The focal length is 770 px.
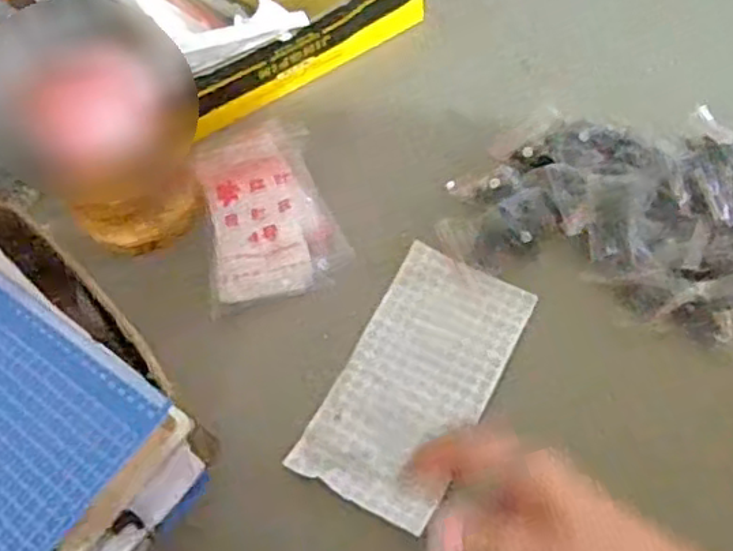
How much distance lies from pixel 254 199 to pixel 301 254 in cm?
8.3

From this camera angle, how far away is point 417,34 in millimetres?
885

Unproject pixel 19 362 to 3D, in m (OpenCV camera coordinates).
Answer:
(-0.235, 0.056, 0.545)

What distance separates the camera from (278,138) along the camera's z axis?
31.58 inches

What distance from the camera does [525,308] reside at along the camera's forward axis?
691 mm

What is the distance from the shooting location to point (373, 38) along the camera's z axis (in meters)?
0.860

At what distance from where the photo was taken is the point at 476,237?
711mm

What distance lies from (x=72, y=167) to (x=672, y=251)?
1.714 feet

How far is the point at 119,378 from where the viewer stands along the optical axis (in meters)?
0.516

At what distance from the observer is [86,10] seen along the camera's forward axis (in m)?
0.762

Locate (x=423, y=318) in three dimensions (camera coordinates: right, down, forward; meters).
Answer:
(0.052, 0.036, 0.701)

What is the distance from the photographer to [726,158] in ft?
2.268

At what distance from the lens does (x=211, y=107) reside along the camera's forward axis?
78.4cm

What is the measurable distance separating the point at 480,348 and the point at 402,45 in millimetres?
398

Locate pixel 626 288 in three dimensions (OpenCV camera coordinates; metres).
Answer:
(0.233, 0.009, 0.688)
